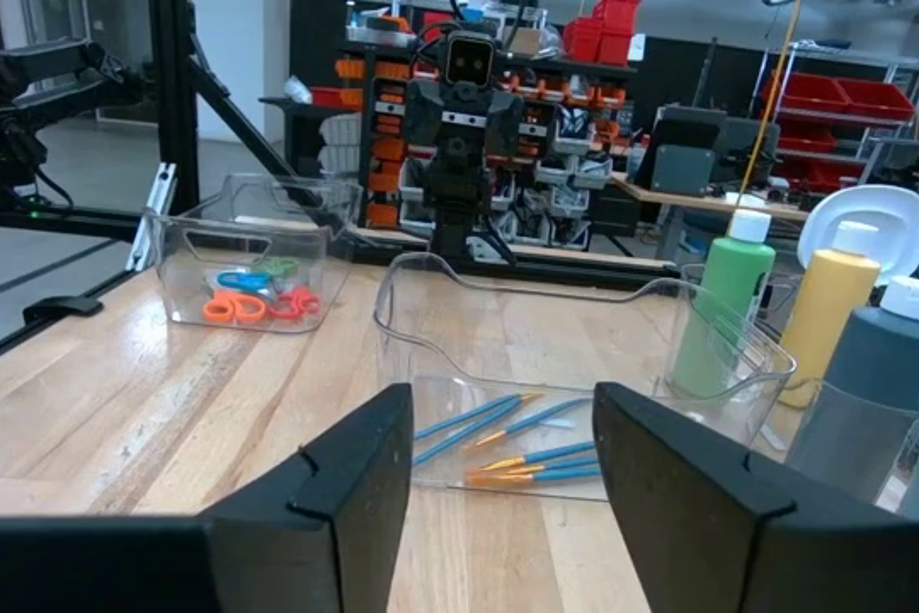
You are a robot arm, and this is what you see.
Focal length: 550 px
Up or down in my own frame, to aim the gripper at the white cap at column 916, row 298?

down

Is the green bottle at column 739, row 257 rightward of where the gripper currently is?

Yes.

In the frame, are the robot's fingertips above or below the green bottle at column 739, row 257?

Below.

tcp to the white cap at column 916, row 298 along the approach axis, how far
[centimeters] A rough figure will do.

18

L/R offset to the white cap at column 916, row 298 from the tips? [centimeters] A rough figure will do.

right by 25

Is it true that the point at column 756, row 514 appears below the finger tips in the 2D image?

Yes.

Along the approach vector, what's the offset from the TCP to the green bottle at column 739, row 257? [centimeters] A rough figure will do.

33

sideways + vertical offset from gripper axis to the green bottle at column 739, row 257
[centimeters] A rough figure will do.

right by 22, down by 6

